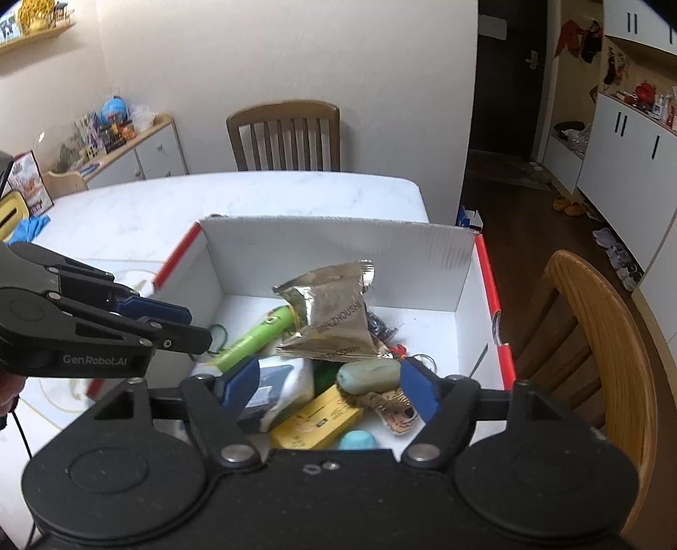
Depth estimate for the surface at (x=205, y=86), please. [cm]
105.4 cm
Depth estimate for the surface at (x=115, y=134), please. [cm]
98.1 cm
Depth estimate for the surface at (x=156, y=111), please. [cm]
113.0 cm
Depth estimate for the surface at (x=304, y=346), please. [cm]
25.0 cm
